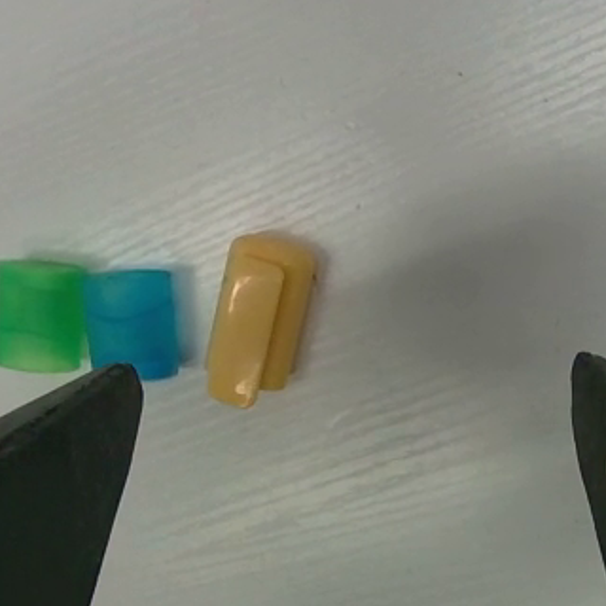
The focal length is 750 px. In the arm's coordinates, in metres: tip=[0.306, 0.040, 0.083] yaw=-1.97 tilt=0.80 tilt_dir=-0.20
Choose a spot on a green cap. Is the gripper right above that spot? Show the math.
Green cap: at (40, 294)
Where the gripper would land: (402, 331)
Error right in the picture: about -0.102 m
Error up in the picture: about 0.011 m
Picture right, in the arm's axes = (cos(yaw), sin(yaw)) = (cos(-1.97), sin(-1.97)) = (-0.389, -0.921)
Picture up, in the arm's axes = (-sin(yaw), cos(yaw)) = (0.921, -0.389)
Move = error right * picture right + error up * picture up = -0.102 * (-0.389, -0.921) + 0.011 * (0.921, -0.389) = (0.050, 0.090) m
Target = tip + move = (0.306, 0.040) + (0.050, 0.090) = (0.356, 0.130) m
Length of the move = sqrt(0.050^2 + 0.090^2) = 0.103 m
Lined up (within 0.02 m)? 0.103 >= 0.02, so no
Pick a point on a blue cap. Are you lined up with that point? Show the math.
Blue cap: at (129, 303)
Where the gripper would land: (402, 331)
Error right in the picture: about -0.075 m
Error up in the picture: about 0.008 m
Picture right, in the arm's axes = (cos(yaw), sin(yaw)) = (cos(-1.97), sin(-1.97)) = (-0.389, -0.921)
Picture up, in the arm's axes = (-sin(yaw), cos(yaw)) = (0.921, -0.389)
Move = error right * picture right + error up * picture up = -0.075 * (-0.389, -0.921) + 0.008 * (0.921, -0.389) = (0.037, 0.066) m
Target = tip + move = (0.306, 0.040) + (0.037, 0.066) = (0.343, 0.106) m
Length of the move = sqrt(0.037^2 + 0.066^2) = 0.076 m
Lined up (within 0.02 m)? 0.076 >= 0.02, so no
